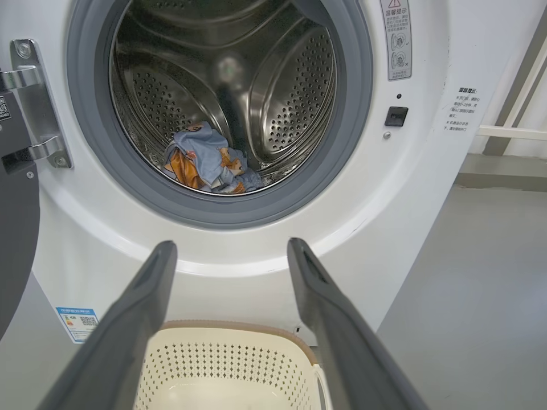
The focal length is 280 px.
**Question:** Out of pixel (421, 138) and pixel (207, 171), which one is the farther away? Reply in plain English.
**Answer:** Looks like pixel (207, 171).

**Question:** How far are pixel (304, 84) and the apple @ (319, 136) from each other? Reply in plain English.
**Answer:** I can't answer that: there isn't an apple in the photo.

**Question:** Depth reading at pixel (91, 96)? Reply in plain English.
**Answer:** Approximately 26.0 centimetres.

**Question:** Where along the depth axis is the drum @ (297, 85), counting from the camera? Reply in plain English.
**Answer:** Somewhere near 57.0 centimetres.

